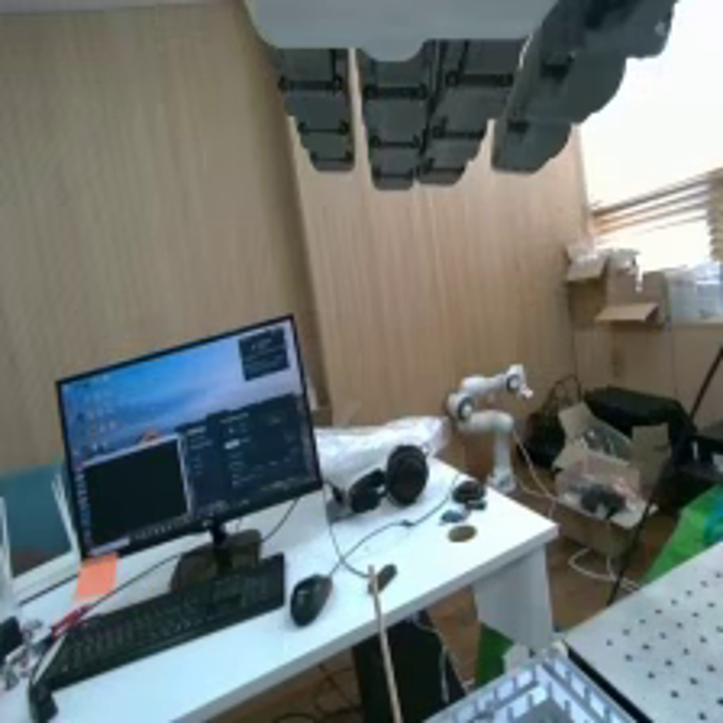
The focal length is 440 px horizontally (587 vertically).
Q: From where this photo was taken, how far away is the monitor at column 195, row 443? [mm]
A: 1013 mm.
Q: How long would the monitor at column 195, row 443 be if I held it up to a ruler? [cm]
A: About 54.5 cm, I think.
